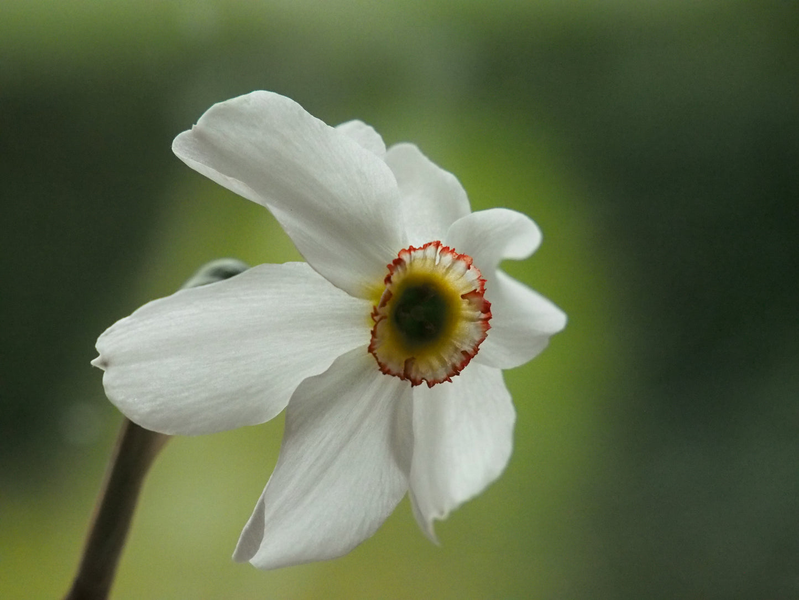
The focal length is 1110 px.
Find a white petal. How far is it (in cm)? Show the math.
Pixel: (227, 348)
Edges: (107, 387), (366, 303)
Size in the image = sqrt((366 - 107)**2 + (387 - 303)**2) = 272 px
Physical size ~ 2.6 cm
Distance from the camera = focal length * physical size / size in the image = 1110 * 2.6 / 272 = 10.6 cm
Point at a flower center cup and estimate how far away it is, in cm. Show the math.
Pixel: (430, 315)
Edges: (411, 384), (447, 246)
Size in the image = sqrt((447 - 411)**2 + (384 - 246)**2) = 143 px
Physical size ~ 1.5 cm
Distance from the camera = focal length * physical size / size in the image = 1110 * 1.5 / 143 = 11.6 cm
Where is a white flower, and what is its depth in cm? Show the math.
Pixel: (339, 331)
Edges: (301, 107), (371, 533)
Size in the image = sqrt((371 - 301)**2 + (533 - 107)**2) = 432 px
Physical size ~ 4.3 cm
Distance from the camera = focal length * physical size / size in the image = 1110 * 4.3 / 432 = 11.0 cm
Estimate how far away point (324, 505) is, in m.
0.108
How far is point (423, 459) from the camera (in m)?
0.117
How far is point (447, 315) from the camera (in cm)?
11.7
